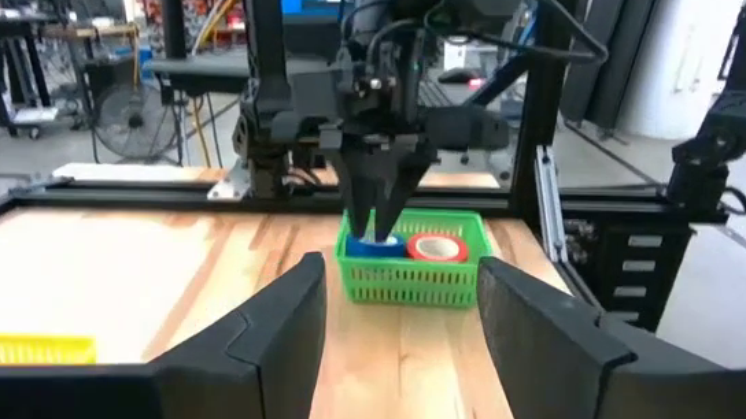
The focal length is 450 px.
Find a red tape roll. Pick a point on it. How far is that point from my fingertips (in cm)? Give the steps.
Where the fingertips would meet: pixel (404, 275), depth ≈ 11.0 cm
Red tape roll: pixel (431, 247), depth ≈ 46.5 cm
Forward = object depth - fingertip depth = 46.5 - 11.0 = 35.5 cm
Right of the fingertips ≈ 6.1 cm
Down from the fingertips ≈ 3.3 cm
Total distance = √(forward² + right² + down²) = √(35.5² + 6.1² + 3.3²) = 36.2 cm
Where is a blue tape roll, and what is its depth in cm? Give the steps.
Pixel: (376, 252)
Edges: (346, 245), (405, 245)
Size in the image = 405 - 346 = 59 px
Real size ≈ 6.2 cm
Depth = focal length · real size / size in the image = 450 · 6.2 / 59 = 47.3 cm
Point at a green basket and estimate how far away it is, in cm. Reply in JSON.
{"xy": [401, 281], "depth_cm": 44.2}
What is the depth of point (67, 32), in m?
3.63
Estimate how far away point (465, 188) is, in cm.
68.9
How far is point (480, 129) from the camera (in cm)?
33.3
